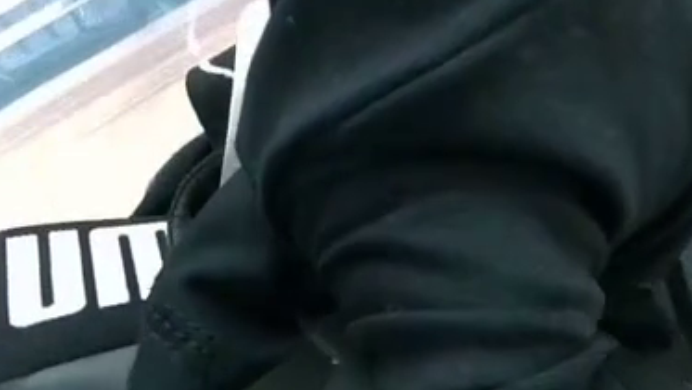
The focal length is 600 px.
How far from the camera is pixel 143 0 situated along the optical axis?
230 millimetres

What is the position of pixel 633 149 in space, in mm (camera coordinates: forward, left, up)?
(84, -41, 7)

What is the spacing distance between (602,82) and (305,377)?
0.055 meters

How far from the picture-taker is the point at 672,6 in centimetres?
8.2

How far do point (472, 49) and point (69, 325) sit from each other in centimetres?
11.8

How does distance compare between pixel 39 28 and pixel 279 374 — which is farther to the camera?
pixel 39 28

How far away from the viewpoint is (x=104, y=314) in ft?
0.486

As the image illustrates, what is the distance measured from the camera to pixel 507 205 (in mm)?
79

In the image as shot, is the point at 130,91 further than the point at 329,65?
Yes

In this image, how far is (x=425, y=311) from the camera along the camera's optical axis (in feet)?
0.236

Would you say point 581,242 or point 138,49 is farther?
point 138,49

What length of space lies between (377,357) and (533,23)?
0.153 feet

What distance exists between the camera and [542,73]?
78 mm

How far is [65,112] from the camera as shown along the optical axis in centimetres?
22.8

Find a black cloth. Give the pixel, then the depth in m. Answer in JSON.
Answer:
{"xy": [496, 138], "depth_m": 0.078}

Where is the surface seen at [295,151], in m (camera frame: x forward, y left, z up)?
(0.085, 0.007, 0.006)

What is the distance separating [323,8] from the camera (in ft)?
0.280
